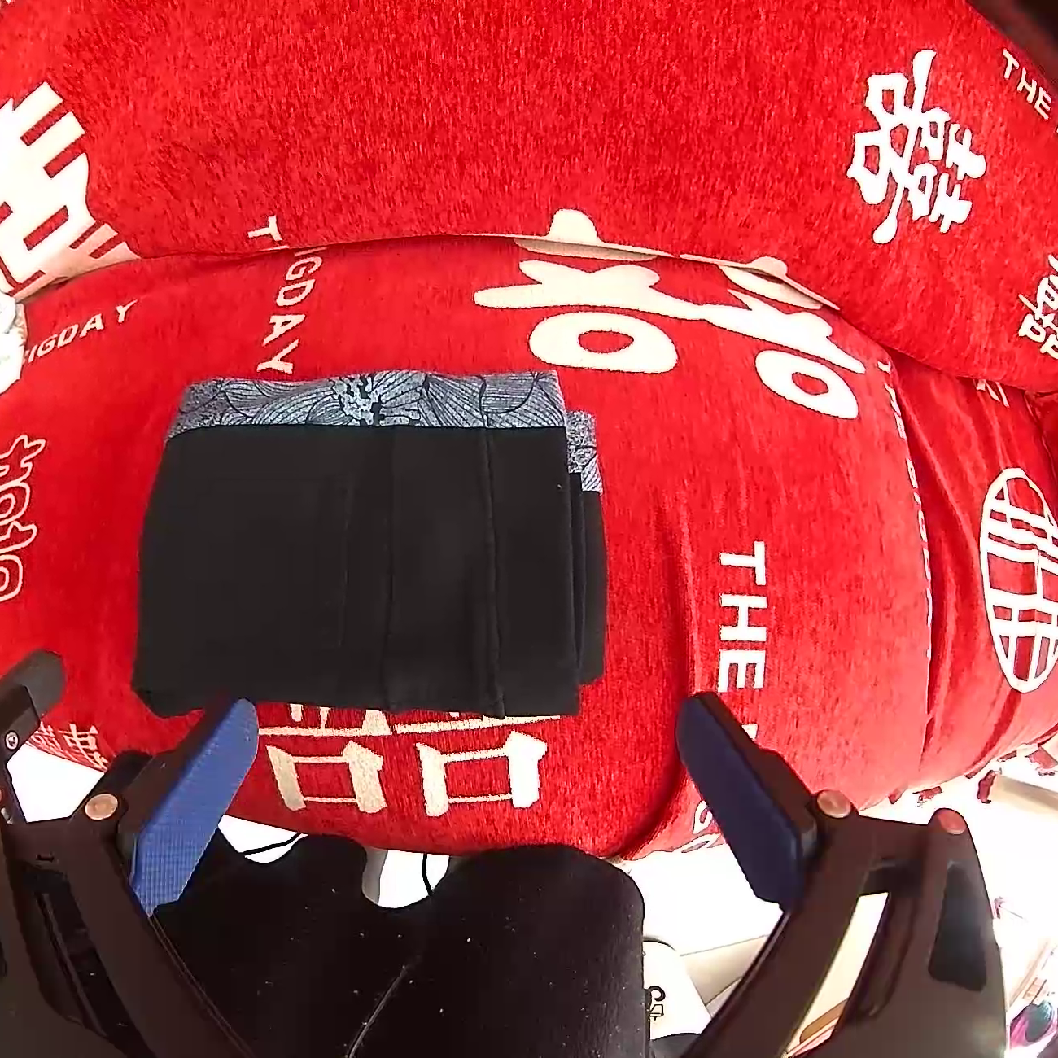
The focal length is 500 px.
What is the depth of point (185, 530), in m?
0.267
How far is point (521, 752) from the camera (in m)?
0.315
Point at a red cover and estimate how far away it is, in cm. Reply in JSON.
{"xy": [765, 541], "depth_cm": 32.5}
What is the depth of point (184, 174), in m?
0.288
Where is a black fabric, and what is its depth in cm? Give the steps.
Pixel: (345, 567)
Edge pixels: (368, 707), (369, 427)
Apparent size = sqrt((369 - 368)**2 + (707 - 427)**2) = 280 px
True size ~ 15.7 cm
Depth = focal length * true size / apparent size = 500 * 15.7 / 280 = 28.0 cm
